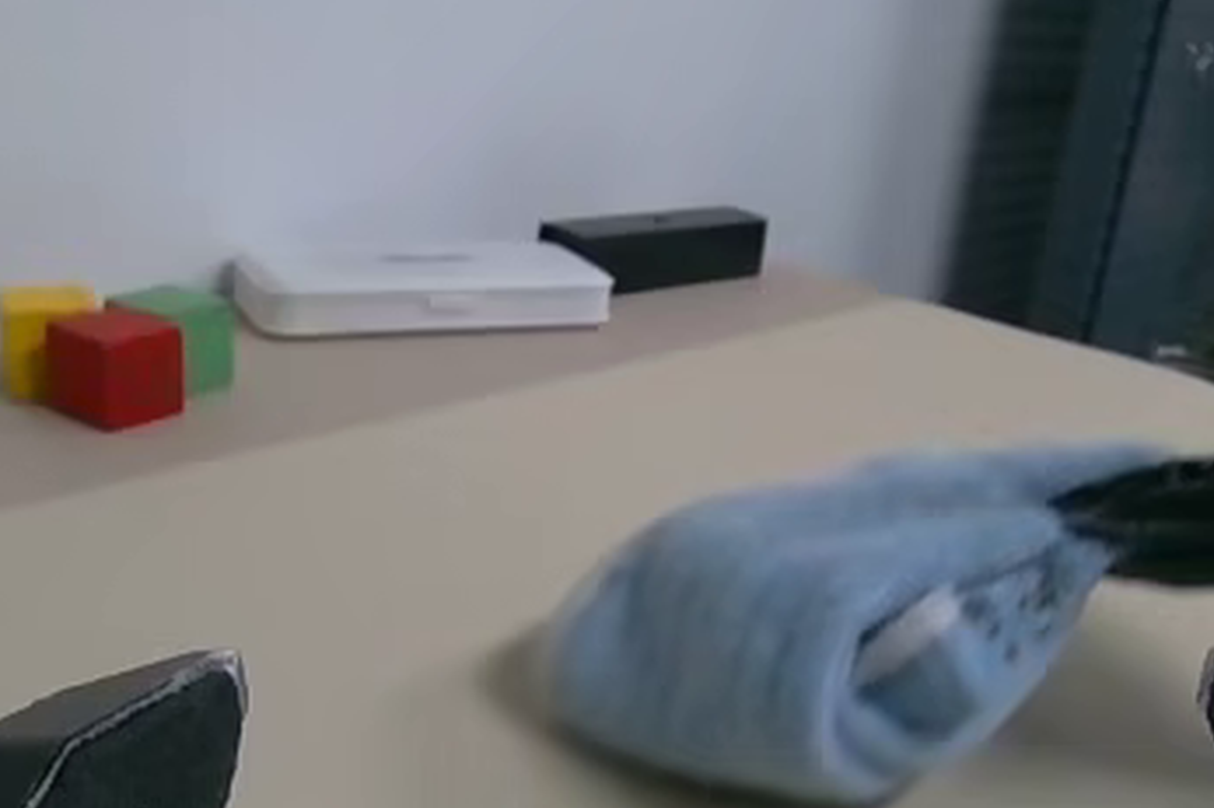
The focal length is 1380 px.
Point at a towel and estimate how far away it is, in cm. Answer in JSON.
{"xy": [820, 641], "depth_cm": 30.2}
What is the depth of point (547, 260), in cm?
77.8
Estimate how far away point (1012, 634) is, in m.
0.321
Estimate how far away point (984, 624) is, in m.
0.314
